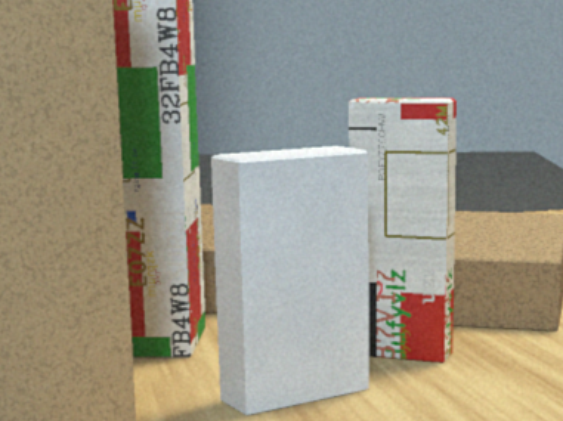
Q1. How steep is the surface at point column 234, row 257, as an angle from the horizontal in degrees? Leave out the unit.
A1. 90

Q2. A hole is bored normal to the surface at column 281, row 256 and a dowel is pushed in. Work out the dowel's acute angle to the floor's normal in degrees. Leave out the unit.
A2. 90

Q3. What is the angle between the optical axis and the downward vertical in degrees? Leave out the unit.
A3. 81

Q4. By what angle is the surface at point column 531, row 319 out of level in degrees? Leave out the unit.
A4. 90

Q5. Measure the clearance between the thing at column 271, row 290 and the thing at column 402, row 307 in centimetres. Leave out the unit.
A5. 2.5

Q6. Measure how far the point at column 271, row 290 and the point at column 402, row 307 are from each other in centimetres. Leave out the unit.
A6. 6.8

